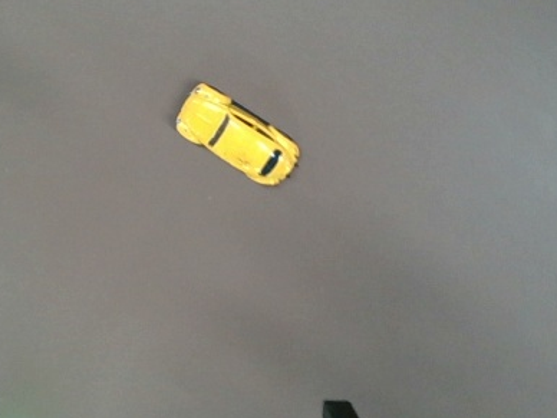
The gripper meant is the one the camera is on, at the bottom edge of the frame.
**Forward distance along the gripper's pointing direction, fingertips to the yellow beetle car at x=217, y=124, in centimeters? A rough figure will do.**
About 30 cm along the axis.

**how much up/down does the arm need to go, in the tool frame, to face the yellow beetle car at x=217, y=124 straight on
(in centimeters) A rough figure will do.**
Jog 9 cm up.

